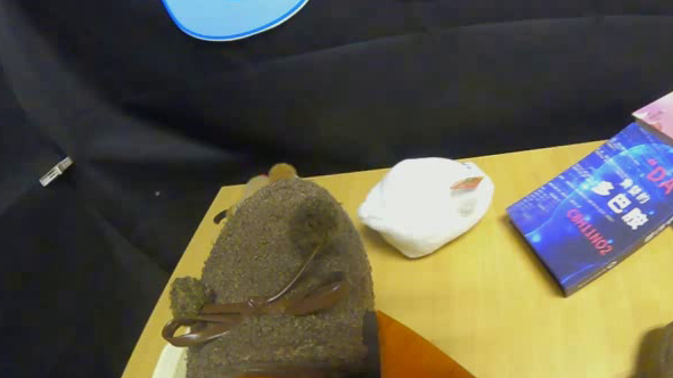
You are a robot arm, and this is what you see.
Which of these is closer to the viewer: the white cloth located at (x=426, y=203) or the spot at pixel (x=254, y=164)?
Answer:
the white cloth located at (x=426, y=203)
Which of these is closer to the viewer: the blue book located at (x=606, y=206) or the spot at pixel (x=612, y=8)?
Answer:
the blue book located at (x=606, y=206)
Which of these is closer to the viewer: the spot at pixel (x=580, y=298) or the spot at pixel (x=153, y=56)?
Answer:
the spot at pixel (x=580, y=298)
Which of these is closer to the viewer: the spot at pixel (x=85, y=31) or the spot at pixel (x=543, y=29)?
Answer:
the spot at pixel (x=543, y=29)
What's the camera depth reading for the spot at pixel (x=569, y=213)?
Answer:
430 mm
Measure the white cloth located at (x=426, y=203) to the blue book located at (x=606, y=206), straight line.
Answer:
248 mm
